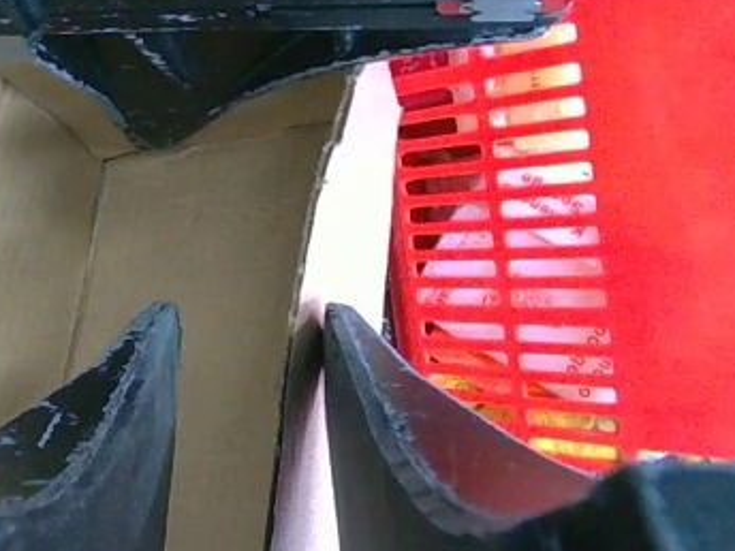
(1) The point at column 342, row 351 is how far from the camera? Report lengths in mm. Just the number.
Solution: 120
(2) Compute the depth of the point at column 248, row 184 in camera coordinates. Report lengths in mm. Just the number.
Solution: 216
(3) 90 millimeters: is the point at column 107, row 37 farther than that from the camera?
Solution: Yes.
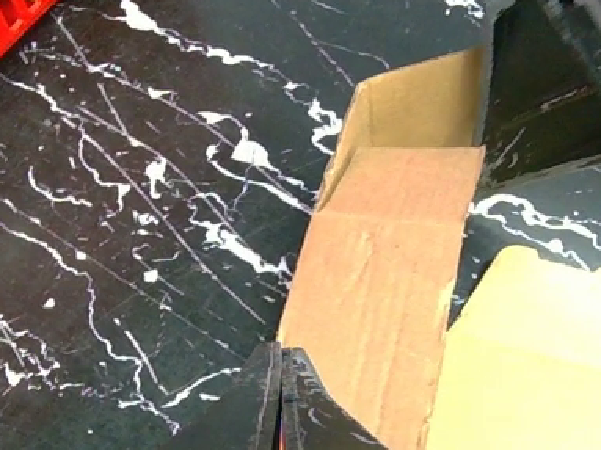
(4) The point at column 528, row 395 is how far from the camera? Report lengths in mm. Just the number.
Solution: 263
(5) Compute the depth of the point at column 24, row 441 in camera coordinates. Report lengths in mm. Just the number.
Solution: 255
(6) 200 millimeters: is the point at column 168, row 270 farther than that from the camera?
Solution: Yes.
